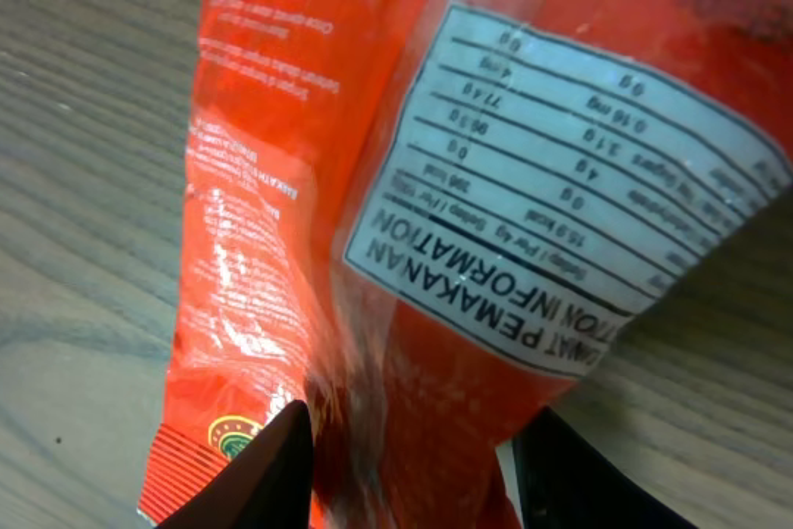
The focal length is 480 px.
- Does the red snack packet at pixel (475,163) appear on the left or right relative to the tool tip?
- right
